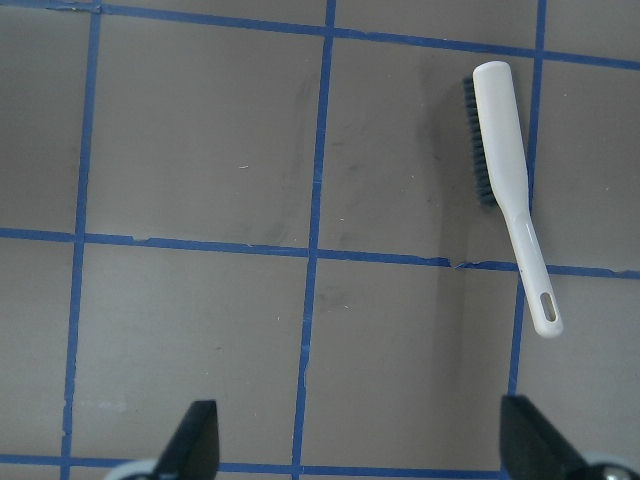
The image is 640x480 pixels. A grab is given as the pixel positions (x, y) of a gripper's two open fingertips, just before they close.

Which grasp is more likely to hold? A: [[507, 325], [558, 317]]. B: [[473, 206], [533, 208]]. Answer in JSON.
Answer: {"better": "B", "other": "off_balance"}

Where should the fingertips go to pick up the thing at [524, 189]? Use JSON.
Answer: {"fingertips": [[469, 202], [535, 193]]}

